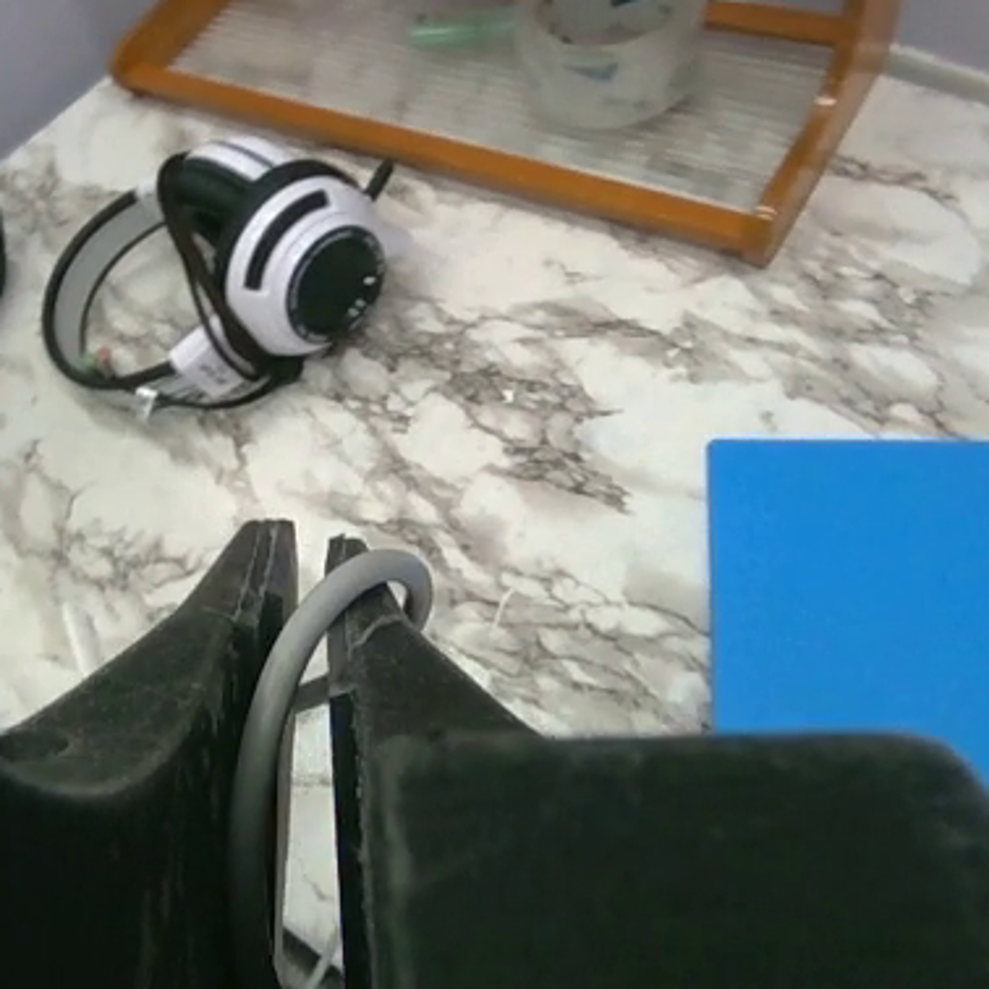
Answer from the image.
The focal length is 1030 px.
<question>If the image centre were the origin and the x-axis pointed left, would the white-and-black headphones's x value be negative or positive? Format: JSON</question>
<answer>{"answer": "positive"}</answer>
<question>Suppose the blue board at (930, 589) gets flicked horizontally so it crosses the whole picture before leaving. Does it go right or left? Format: JSON</question>
<answer>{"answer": "left"}</answer>
<question>Moving the white-and-black headphones away from the photo's centre by pushing: which side is the pusher on, right or left? Format: JSON</question>
<answer>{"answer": "right"}</answer>
